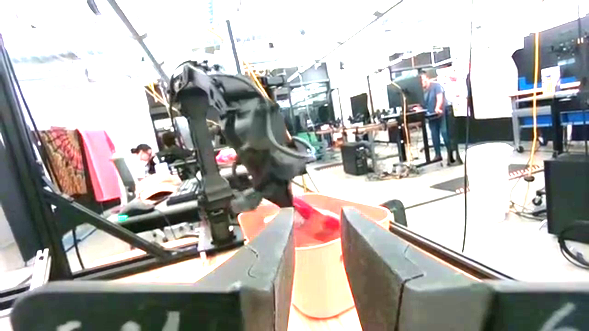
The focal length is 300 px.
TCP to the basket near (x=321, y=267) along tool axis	230 millimetres
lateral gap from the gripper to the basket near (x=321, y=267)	27 millimetres right
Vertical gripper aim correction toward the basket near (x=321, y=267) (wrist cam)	down
